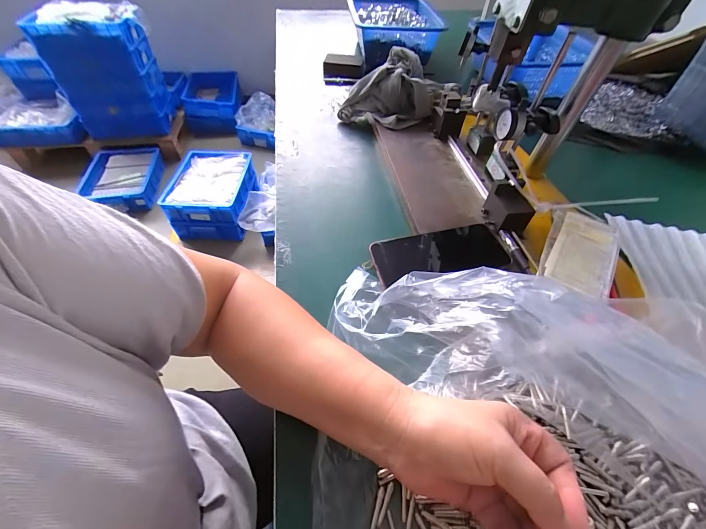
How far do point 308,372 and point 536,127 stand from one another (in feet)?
1.271

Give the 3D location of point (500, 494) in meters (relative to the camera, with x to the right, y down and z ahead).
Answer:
(0.101, 0.158, 0.215)

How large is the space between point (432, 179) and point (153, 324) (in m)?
0.418

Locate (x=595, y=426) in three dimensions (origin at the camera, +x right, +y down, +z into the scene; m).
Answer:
(0.211, 0.141, 0.273)

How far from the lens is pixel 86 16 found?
5.091ft

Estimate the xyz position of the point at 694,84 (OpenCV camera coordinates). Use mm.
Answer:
(592, -312, 543)

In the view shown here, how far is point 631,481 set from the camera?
25.2 cm

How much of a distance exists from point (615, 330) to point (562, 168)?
0.474 m

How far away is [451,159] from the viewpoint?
52.2 centimetres

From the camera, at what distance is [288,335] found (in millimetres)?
262

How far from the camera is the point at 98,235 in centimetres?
20.1

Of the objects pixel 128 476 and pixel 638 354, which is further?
pixel 638 354

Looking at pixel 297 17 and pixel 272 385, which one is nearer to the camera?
pixel 272 385

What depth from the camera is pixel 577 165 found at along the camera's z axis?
0.636m

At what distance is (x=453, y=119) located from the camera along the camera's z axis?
0.532 meters

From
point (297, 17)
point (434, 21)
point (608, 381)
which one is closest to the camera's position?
point (608, 381)

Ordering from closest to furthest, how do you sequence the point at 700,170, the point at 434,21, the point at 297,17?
the point at 700,170, the point at 434,21, the point at 297,17

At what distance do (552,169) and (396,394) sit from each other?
2.154 feet

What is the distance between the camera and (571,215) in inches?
15.64

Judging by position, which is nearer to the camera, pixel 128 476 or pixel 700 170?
pixel 128 476

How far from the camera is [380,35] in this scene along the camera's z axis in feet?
2.475

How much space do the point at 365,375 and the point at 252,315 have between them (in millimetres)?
111
